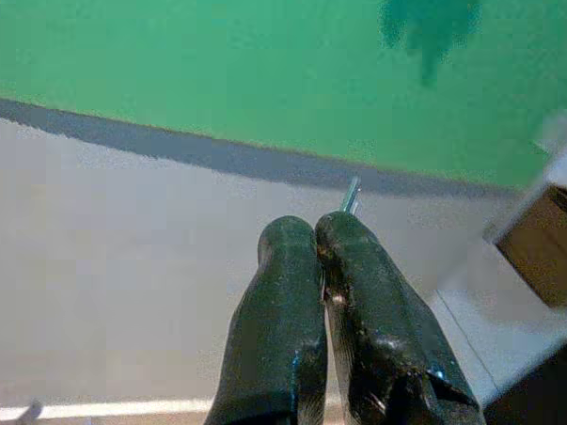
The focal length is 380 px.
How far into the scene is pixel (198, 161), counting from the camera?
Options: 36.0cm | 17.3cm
36.0cm
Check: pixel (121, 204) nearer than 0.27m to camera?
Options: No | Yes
No
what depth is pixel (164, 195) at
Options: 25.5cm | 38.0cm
38.0cm
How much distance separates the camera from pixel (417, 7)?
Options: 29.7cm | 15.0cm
29.7cm
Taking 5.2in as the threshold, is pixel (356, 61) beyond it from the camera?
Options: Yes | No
Yes
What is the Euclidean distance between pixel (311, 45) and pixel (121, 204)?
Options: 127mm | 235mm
235mm
